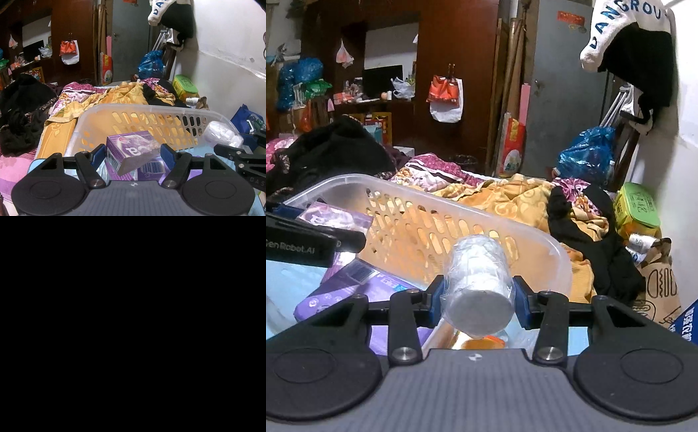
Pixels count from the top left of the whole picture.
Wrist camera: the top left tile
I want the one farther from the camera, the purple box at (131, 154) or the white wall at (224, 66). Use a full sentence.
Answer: Comparing the white wall at (224, 66) and the purple box at (131, 154), the more distant object is the white wall.
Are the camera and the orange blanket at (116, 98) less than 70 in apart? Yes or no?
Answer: yes
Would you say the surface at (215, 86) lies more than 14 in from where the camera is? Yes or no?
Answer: yes
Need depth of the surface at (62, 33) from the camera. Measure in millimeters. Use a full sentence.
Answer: The range from the camera to the surface at (62, 33) is 1512 mm.
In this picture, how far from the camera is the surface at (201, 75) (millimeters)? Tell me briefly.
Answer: The depth of the surface at (201, 75) is 964 mm.
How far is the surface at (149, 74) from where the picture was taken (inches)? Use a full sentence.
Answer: From the viewpoint of this photo, the surface at (149, 74) is 53.4 in away.
